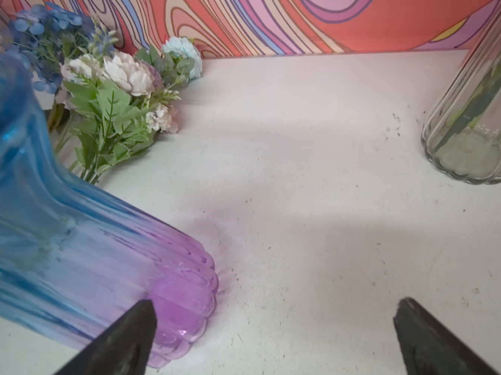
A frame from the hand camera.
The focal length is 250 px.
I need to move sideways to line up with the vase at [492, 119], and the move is 20.3 centimeters to the right.
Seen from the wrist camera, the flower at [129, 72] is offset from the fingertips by 17.5 centimeters to the left.
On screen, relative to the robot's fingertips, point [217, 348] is lower.
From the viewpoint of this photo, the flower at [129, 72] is 30.9 centimeters away.
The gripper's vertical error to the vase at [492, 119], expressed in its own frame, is 2.3 centimeters up.
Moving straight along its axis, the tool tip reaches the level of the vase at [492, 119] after 16.1 centimeters.
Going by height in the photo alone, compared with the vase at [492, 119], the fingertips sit lower.
